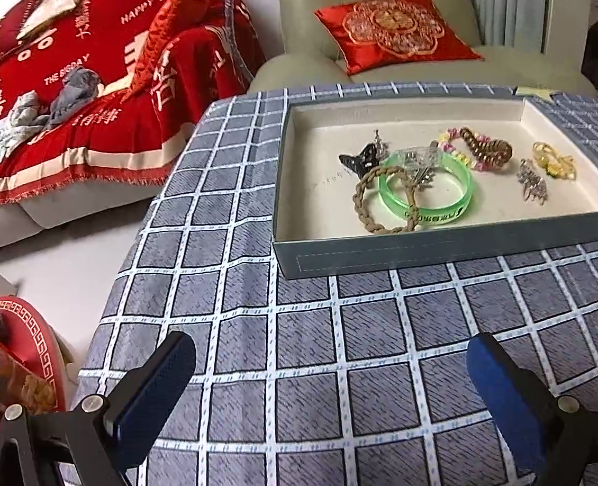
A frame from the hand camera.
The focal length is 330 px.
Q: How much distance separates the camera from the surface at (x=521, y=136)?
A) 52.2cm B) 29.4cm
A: B) 29.4cm
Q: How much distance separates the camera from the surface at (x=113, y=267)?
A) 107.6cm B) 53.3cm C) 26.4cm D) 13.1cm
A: A) 107.6cm
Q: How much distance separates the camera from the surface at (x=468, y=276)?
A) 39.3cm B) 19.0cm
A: B) 19.0cm
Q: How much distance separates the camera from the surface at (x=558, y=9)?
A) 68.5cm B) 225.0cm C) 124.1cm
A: A) 68.5cm
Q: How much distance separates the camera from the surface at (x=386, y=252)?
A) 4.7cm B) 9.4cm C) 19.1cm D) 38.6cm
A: C) 19.1cm
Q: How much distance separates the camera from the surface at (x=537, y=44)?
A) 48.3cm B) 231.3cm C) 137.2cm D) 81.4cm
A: D) 81.4cm
